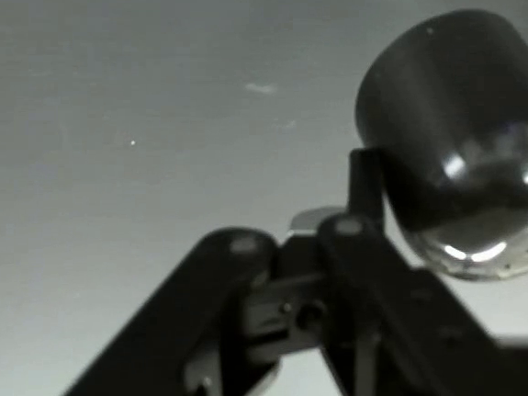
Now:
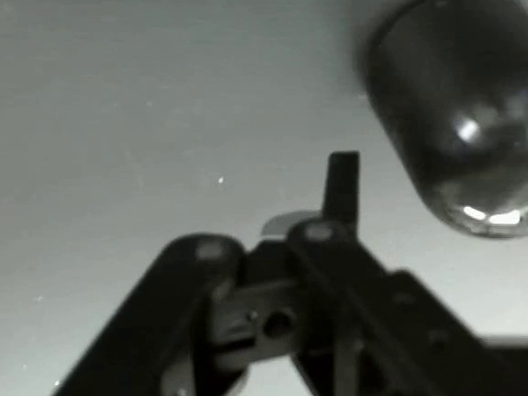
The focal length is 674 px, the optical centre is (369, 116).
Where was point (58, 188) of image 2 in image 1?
[0, 129]
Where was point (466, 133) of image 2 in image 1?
moved
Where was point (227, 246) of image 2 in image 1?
on the gripper
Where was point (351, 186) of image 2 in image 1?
on the gripper
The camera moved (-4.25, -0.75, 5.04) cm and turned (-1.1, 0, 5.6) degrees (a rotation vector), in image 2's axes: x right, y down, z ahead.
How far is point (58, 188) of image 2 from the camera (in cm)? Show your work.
In image 1: (0, 129)
Lens distortion: small
Corrected for the turn = (0, 129) rotated by (1.1, 0, -5.6) degrees = (3, 152)
Disparity in x = 3 - 58 = -55 px
Pixels from centre = 3 - 369 = -366 px
Depth = (focal length * move right - pixels from centre * move ahead) / disparity = (674 * (-4.25) - (-366) * 5.04) / (-55) = (-2864.5 - (-1844.64)) / (-55) = -1019.86 / (-55) = 18.5 cm
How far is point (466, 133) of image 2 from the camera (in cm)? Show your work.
In image 1: it moved, so can't triangulate
Estimated depth ≈ 15.3 cm
